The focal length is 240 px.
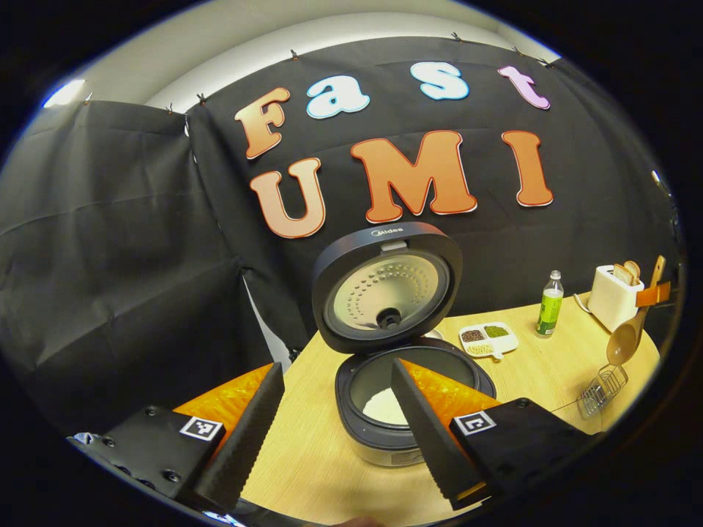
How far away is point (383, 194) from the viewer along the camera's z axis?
0.699 metres

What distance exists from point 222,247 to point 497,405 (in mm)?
1103

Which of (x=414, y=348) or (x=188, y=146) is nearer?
(x=414, y=348)

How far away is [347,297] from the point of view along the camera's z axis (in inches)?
12.85

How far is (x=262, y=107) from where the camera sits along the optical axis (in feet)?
2.358

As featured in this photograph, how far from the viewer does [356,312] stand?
1.162ft

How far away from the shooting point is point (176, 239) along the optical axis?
697 mm

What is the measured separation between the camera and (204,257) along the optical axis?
2.703 feet

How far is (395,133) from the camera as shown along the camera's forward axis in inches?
24.53

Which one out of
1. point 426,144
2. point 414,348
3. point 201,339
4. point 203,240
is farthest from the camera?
point 203,240

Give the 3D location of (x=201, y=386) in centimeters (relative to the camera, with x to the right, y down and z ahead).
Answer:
(-55.5, 53.5, 63.6)

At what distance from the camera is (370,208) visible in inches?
28.64

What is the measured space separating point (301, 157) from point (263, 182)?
194mm

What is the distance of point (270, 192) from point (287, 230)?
187 mm

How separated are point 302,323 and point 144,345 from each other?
771mm

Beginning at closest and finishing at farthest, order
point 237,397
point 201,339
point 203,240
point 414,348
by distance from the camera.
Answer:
point 237,397
point 414,348
point 201,339
point 203,240

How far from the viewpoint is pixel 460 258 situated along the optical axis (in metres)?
0.301

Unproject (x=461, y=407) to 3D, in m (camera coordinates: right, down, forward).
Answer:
(0.054, 0.074, 0.081)

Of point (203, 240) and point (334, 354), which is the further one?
point (203, 240)

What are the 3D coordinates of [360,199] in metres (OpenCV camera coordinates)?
(0.032, -0.234, 0.729)

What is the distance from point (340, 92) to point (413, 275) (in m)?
0.771

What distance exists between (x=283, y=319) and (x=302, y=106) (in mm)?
1109
